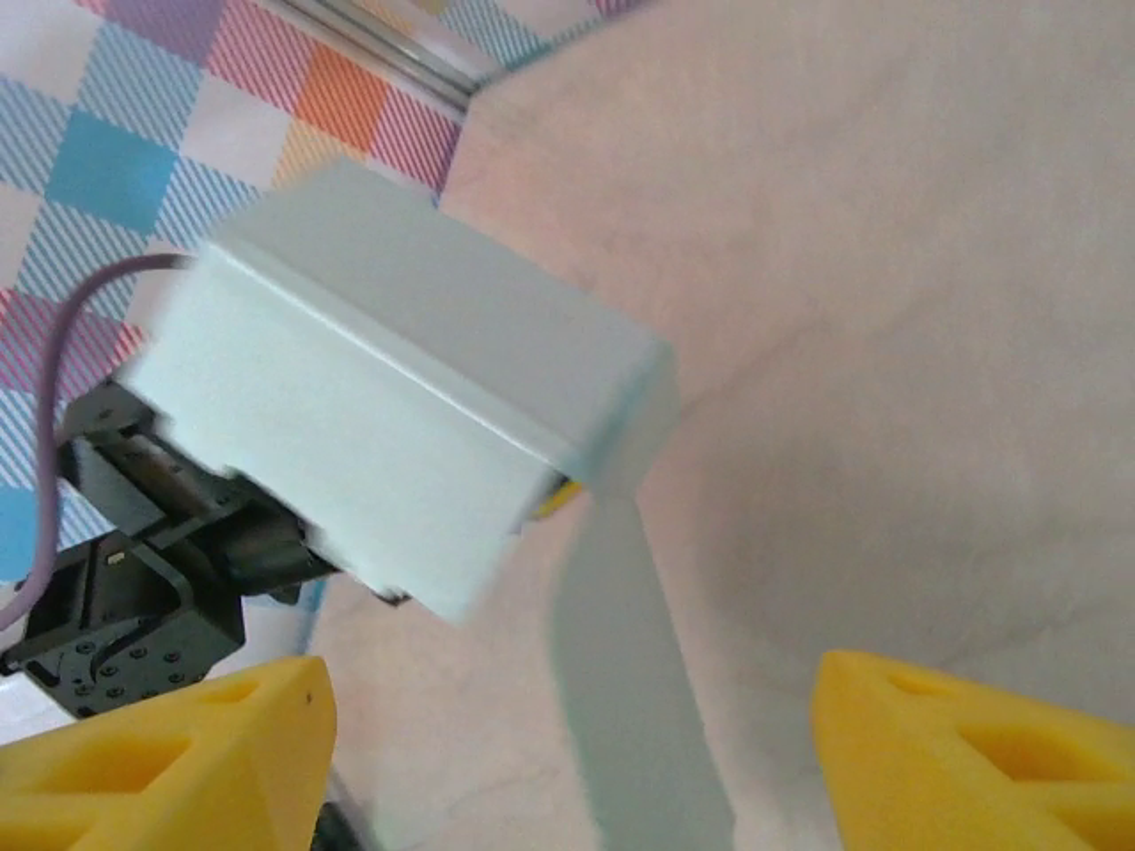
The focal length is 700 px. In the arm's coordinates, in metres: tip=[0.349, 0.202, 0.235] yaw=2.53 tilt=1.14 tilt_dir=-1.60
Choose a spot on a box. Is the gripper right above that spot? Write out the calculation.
Box: at (382, 392)
Where the gripper would land: (1109, 707)
Offset right in the picture ≈ -0.046 m
Offset up in the picture ≈ 0.058 m
Picture right, in the arm's axes = (cos(yaw), sin(yaw)) = (cos(2.53), sin(2.53)) = (-0.819, 0.574)
Picture up, in the arm's axes = (-sin(yaw), cos(yaw)) = (-0.574, -0.819)
Move = offset right * picture right + offset up * picture up = -0.046 * (-0.819, 0.574) + 0.058 * (-0.574, -0.819) = (0.004, -0.074) m
Goal = tip + move = (0.349, 0.202) + (0.004, -0.074) = (0.353, 0.128) m
Distance to move = sqrt(0.004^2 + (-0.074)^2) = 0.074 m
Lined up (within 0.02 m)? 0.074 >= 0.02, so no
